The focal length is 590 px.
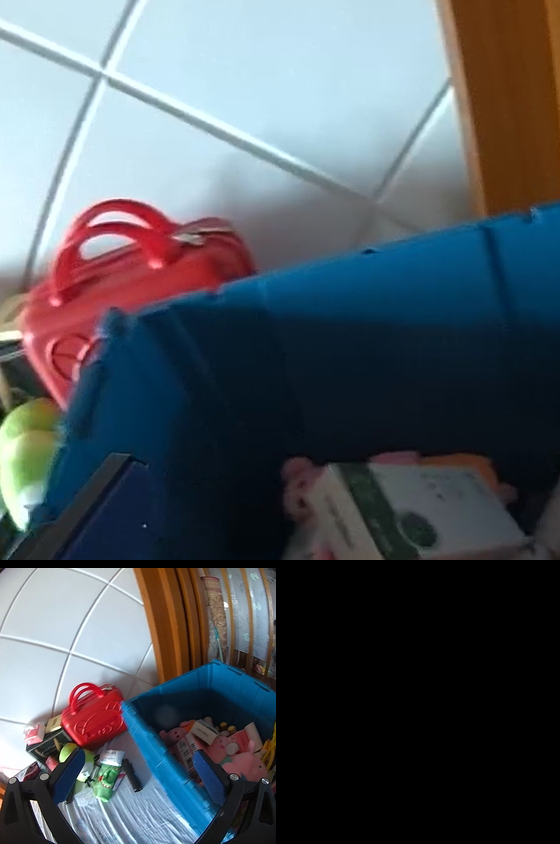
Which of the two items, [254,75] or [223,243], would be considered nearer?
[223,243]

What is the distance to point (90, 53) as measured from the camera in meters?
0.722

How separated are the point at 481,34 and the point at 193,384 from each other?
0.501 m

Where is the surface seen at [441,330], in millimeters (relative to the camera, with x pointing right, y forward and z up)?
(120, 432, -38)

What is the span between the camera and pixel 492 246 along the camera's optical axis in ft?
1.314

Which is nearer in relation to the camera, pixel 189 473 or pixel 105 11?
pixel 189 473

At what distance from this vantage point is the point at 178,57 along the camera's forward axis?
0.733m

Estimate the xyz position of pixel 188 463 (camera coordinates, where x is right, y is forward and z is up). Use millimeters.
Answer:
(-75, 441, -140)

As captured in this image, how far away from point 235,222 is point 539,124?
43.9 centimetres

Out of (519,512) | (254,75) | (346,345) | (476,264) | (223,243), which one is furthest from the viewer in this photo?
(254,75)

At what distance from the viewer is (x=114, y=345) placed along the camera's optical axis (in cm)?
41.3

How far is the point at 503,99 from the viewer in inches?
26.10

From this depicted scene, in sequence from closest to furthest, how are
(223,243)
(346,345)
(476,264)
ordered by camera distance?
(476,264) → (346,345) → (223,243)

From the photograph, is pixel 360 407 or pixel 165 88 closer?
pixel 360 407

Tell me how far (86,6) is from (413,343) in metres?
0.598

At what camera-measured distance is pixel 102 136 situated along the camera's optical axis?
2.554 ft

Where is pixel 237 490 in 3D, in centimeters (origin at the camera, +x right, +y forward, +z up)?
(-4.2, 49.2, -18.1)

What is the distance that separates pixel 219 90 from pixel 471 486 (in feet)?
1.914

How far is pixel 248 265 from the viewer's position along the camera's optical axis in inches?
27.48

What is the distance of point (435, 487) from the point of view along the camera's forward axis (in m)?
0.375

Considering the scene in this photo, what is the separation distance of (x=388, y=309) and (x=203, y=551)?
0.230 m

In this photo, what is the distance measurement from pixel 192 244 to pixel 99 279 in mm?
123

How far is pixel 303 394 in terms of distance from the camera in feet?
1.542
